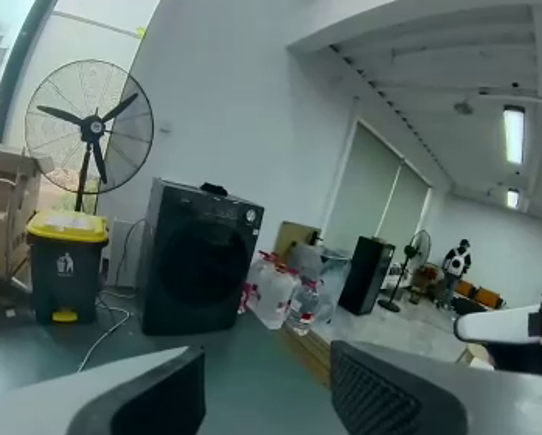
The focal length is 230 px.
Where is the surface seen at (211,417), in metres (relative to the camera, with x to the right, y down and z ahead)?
(-0.241, 0.826, 0.762)

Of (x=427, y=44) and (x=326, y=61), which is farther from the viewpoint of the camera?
(x=326, y=61)

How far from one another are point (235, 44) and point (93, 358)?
2.40m

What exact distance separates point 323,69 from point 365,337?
302.2 cm

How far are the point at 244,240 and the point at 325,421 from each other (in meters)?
1.05

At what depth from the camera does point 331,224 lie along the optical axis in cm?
315.0

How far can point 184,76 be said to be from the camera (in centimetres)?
162.2

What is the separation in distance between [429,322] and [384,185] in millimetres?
2461

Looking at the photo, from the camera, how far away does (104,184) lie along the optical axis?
127.7 centimetres

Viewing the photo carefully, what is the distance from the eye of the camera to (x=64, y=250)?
0.87 metres

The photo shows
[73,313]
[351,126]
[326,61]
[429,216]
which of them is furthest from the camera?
[429,216]

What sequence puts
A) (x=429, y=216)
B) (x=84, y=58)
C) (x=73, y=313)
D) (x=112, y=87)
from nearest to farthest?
1. (x=73, y=313)
2. (x=112, y=87)
3. (x=84, y=58)
4. (x=429, y=216)

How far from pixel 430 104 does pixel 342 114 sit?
3.806 feet

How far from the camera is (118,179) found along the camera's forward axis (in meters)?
1.35

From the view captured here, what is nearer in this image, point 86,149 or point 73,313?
point 73,313

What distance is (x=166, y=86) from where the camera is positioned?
1.57m

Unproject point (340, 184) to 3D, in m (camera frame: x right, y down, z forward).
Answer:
(0.934, -0.453, 3.076)

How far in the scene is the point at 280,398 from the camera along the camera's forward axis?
3.207ft

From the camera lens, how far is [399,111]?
300.2cm

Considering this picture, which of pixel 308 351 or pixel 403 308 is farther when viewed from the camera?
pixel 403 308

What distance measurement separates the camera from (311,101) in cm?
234.2

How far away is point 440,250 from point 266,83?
18.032 ft

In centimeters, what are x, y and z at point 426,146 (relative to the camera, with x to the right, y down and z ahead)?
(280.9, -131.1, 377.8)
